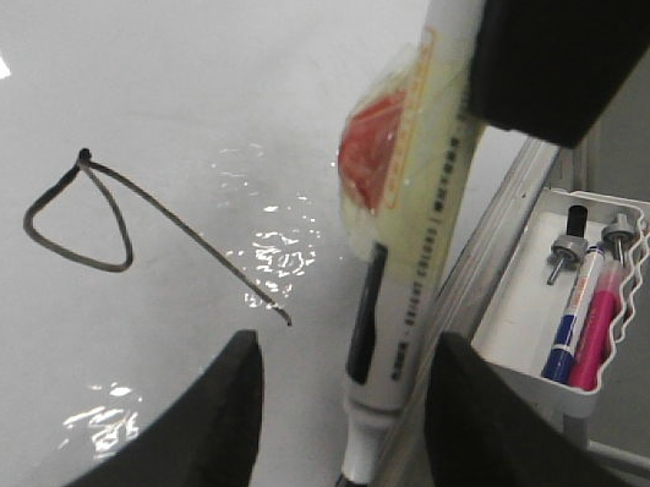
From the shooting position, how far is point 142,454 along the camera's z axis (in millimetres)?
75

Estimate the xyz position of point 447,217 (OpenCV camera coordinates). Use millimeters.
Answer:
(23, -5, 115)

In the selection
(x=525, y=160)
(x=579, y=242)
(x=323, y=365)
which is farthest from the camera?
(x=579, y=242)

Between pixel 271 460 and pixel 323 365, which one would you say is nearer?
pixel 271 460

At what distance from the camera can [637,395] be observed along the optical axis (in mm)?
1245

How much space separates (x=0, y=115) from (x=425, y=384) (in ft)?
0.585

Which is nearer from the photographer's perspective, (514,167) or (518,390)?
(514,167)

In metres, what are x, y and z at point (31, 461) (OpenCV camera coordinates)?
(-0.078, 0.058, 0.170)

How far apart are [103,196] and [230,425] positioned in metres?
0.138

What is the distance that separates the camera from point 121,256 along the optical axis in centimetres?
20.1

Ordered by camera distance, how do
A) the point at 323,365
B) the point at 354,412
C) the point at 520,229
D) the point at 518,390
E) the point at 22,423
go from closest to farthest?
the point at 354,412, the point at 22,423, the point at 323,365, the point at 520,229, the point at 518,390

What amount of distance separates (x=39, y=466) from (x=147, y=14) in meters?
0.168

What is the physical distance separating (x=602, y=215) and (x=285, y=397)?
1.418 feet

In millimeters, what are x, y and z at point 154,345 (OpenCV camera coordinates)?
(-54, 32, 197)

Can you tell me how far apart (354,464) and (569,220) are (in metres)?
0.463

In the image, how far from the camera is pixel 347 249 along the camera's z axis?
9.83 inches

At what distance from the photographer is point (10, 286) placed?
18.2 centimetres

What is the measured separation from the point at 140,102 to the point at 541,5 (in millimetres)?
172

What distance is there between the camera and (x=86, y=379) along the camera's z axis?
0.603ft

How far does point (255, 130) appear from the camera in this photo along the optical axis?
0.248 metres

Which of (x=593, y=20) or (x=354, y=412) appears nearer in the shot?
(x=593, y=20)

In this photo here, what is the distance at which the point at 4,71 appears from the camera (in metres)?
0.204

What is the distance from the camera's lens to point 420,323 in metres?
0.120
